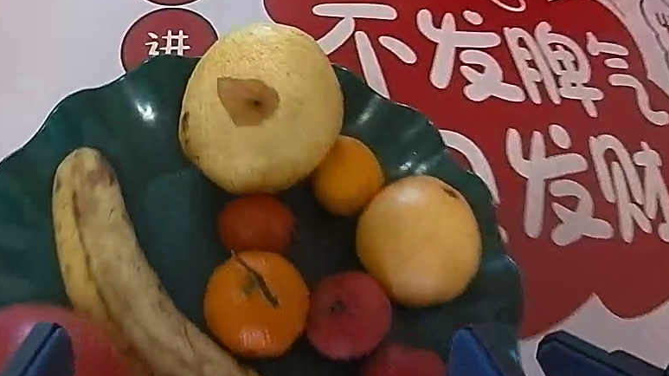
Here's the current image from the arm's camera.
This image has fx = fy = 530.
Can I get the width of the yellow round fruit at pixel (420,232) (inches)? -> around 1.9 inches
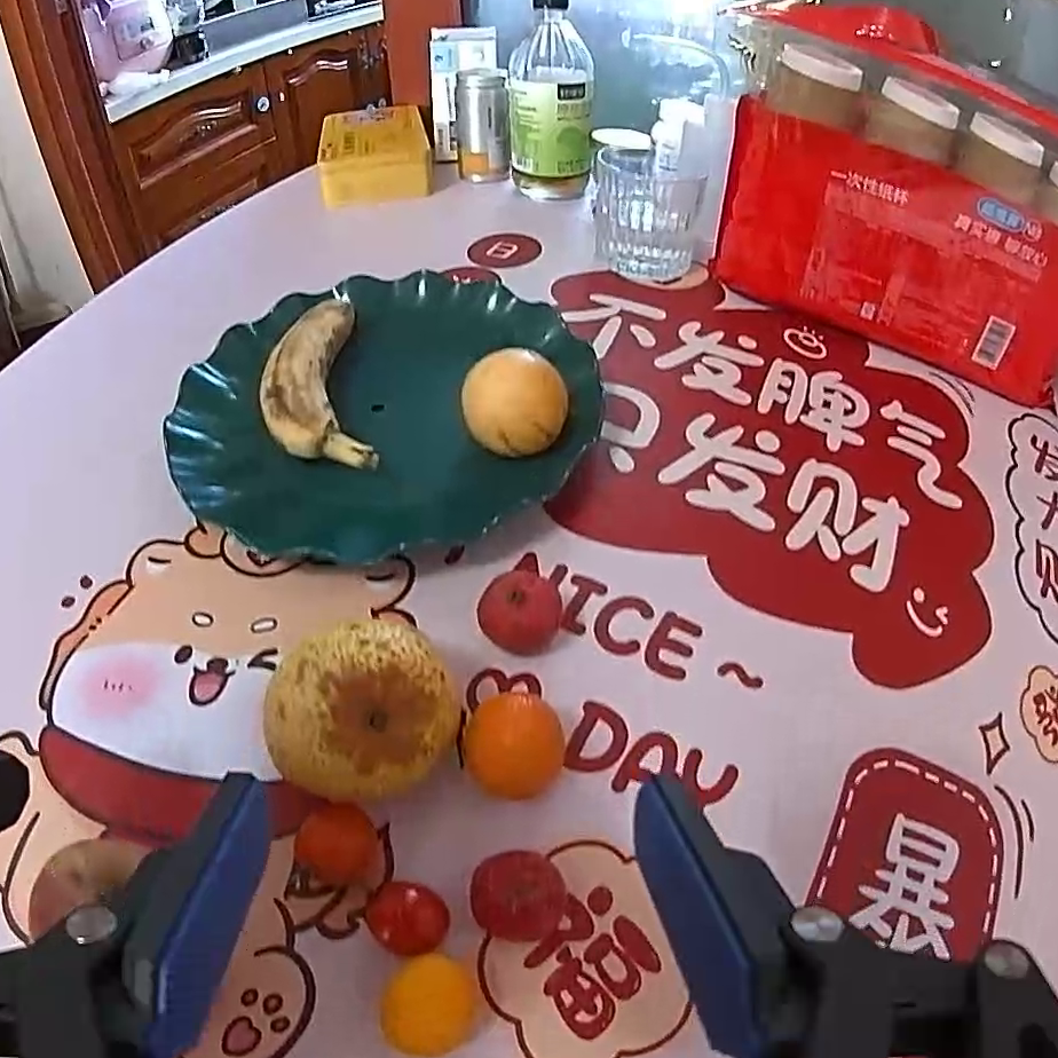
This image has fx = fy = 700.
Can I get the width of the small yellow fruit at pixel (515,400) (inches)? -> around 2.1 inches
